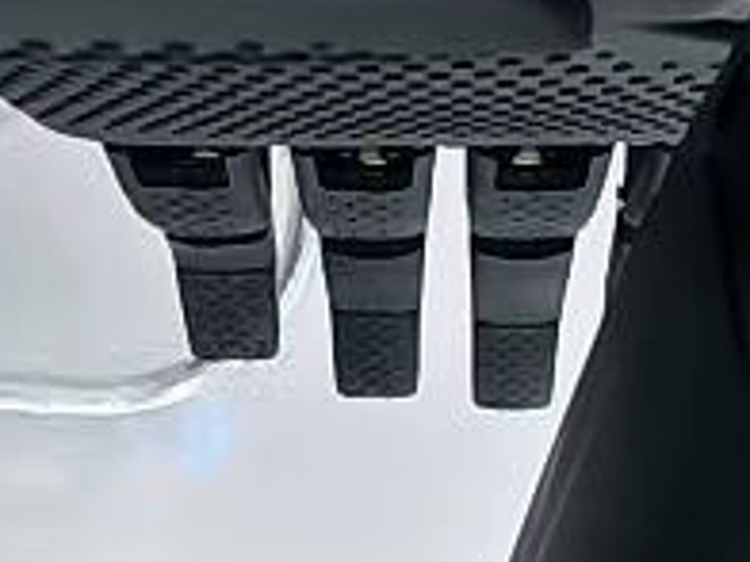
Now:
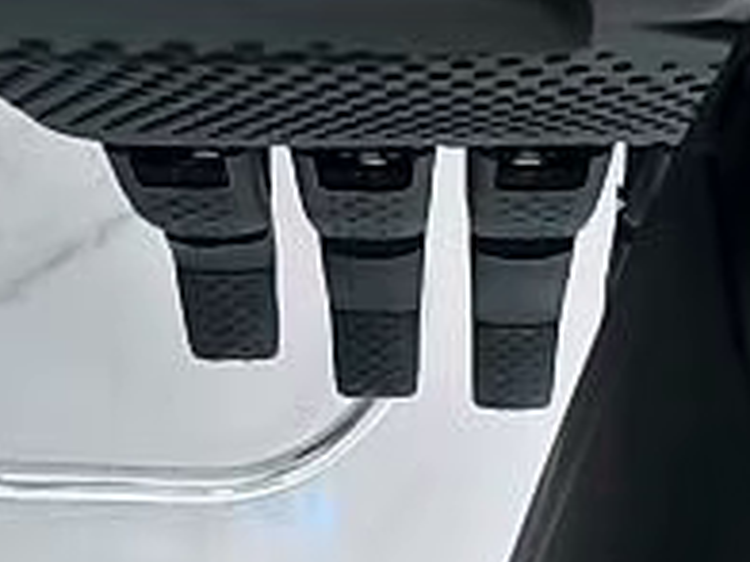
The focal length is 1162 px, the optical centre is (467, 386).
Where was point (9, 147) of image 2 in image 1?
out of view
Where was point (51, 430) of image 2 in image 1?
out of view
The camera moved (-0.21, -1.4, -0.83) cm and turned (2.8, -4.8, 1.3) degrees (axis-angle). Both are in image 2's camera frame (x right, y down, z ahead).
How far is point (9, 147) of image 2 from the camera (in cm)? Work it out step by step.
In image 1: out of view, so can't triangulate
Depth by eye ≈ 63.5 cm
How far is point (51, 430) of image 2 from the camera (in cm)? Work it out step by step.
In image 1: out of view, so can't triangulate
Depth by eye ≈ 65.7 cm
